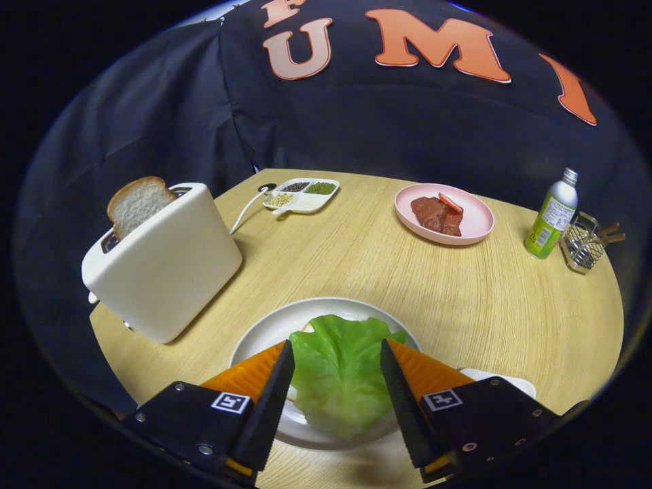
The white plate at pixel (x=260, y=329) sits 23 centimetres from the camera.
The distance between the lens and the white toaster at pixel (x=168, y=265) is 23 centimetres.
The camera depth at the pink plate at pixel (x=482, y=219) is 37 centimetres.
The white toaster at pixel (x=168, y=265) and the pink plate at pixel (x=482, y=219) are 54 centimetres apart.
The green lettuce leaf at pixel (x=338, y=384) is at a depth of 13 centimetres.
